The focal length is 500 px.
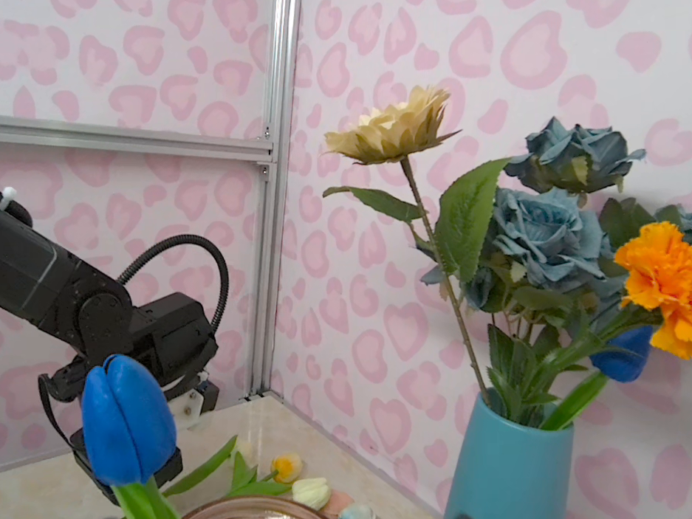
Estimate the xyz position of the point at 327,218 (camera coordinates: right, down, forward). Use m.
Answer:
(-0.034, -0.060, 0.776)

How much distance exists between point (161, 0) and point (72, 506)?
2.051 ft

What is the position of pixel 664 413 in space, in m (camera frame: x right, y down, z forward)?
(0.278, 0.129, 0.483)

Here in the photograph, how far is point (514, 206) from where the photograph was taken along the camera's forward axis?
37.3cm

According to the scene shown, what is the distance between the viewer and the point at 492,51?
1.919ft

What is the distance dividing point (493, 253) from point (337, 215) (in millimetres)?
399

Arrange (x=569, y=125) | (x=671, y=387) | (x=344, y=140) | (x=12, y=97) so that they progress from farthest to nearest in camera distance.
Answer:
(x=12, y=97) > (x=569, y=125) > (x=671, y=387) > (x=344, y=140)

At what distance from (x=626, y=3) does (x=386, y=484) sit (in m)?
0.561

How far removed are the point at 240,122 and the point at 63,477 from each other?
0.541m

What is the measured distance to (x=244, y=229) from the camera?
841 millimetres

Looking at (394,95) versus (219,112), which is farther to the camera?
(219,112)

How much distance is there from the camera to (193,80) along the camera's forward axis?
72.8 centimetres

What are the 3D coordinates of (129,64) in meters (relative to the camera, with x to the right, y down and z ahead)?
(-0.305, -0.256, 0.660)

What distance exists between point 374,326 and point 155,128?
1.376 ft

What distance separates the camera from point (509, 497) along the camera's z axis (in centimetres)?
39.2

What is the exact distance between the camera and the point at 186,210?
0.761 m

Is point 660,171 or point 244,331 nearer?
point 660,171

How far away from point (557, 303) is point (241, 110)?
1.909ft

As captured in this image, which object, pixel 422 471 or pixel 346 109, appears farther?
pixel 346 109

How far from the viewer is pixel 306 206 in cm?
80.9

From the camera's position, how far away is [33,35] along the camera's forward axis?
573mm

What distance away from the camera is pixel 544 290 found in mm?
372

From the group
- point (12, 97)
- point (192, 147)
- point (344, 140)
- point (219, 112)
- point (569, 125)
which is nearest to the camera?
point (344, 140)
